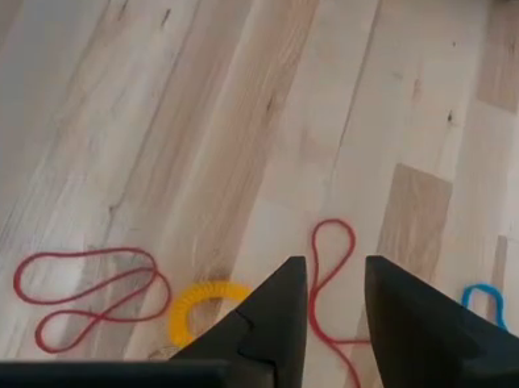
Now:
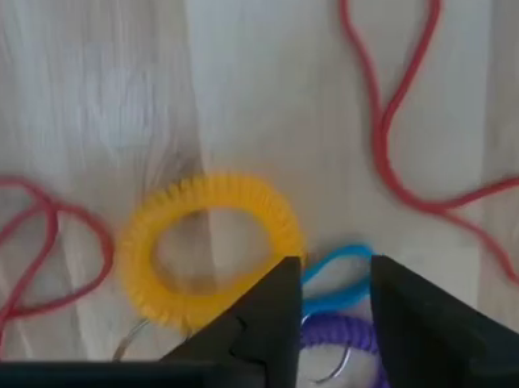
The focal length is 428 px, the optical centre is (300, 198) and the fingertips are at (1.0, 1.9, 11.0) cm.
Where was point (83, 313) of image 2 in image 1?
[137, 330]
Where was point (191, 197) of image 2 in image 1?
[217, 290]
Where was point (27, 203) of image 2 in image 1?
[143, 264]
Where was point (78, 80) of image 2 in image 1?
[194, 221]
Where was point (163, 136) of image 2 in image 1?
[218, 259]
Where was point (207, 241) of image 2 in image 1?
[216, 315]
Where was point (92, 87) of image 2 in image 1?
[199, 226]
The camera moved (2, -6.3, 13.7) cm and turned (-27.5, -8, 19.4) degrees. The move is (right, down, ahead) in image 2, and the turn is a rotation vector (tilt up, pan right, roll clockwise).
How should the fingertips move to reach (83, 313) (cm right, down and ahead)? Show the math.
Same point in image 1: (137, 330)
Lens distortion: small
Corrected for the turn = (137, 330) rotated by (27.5, 8, -19.4) degrees = (223, 155)
Disparity in y = 155 - 313 = -158 px
Pixels from centre = 155 - 198 = -43 px
Depth = (focal length * move down - pixels from centre * move ahead) / disparity = (428 * (-6.3) - (-43) * 13.7) / (-158) = (-2696.4 - (-589.1)) / (-158) = -2107.3 / (-158) = 13.3 cm
Right of the camera = (x - centre x) * depth / focal length = (83 - 300) * 13.3 / 428 = -6.7 cm
Down from the camera = (y - centre y) * depth / focal length = (313 - 198) * 13.3 / 428 = 3.6 cm
From the fingertips = (right, down, depth) - fingertips = (-6.7, 3.6, 13.3) - (1.0, 1.9, 11.0) = (-7.7, 1.7, 2.3) cm
Between the fingers? no
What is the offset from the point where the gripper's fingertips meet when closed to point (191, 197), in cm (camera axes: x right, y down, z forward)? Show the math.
Same point in image 1: (217, 290)
Lens distortion: small
Corrected for the turn = (217, 290) rotated by (27.5, 8, -19.4) degrees = (277, 97)
Disparity in y = 97 - 197 = -100 px
Pixels from centre = 97 - 198 = -101 px
Depth = (focal length * move down - pixels from centre * move ahead) / disparity = (428 * (-6.3) - (-101) * 13.7) / (-100) = (-2696.4 - (-1383.7)) / (-100) = -1312.7 / (-100) = 13.1 cm
Right of the camera = (x - centre x) * depth / focal length = (191 - 300) * 13.1 / 428 = -3.3 cm
Down from the camera = (y - centre y) * depth / focal length = (197 - 198) * 13.1 / 428 = 0.0 cm
From the fingertips = (right, down, depth) - fingertips = (-3.3, 0.0, 13.1) - (1.0, 1.9, 11.0) = (-4.3, -1.9, 2.1) cm
Between the fingers? no
